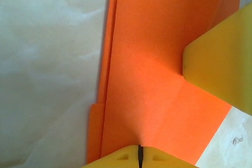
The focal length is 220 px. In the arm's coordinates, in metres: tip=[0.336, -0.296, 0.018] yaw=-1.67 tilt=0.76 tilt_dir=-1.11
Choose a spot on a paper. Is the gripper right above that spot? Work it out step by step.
Paper: pixel (148, 89)
Going straight down, the gripper lands at: (135, 154)
Offset right in the picture ≈ 0.005 m
Offset up in the picture ≈ 0.030 m
Picture right, in the arm's axes = (cos(yaw), sin(yaw)) = (cos(-1.67), sin(-1.67)) = (-0.099, -0.995)
Picture up, in the arm's axes = (-sin(yaw), cos(yaw)) = (0.995, -0.099)
Move = offset right × picture right + offset up × picture up = 0.005 × (-0.099, -0.995) + 0.030 × (0.995, -0.099) = (0.029, -0.008) m
New position = tip + move = (0.336, -0.296) + (0.029, -0.008) = (0.365, -0.304) m
Distance to move = √(0.029² + (-0.008)²) = 0.030 m
Lined up (within 0.02 m)? 0.030 ≥ 0.02, so no
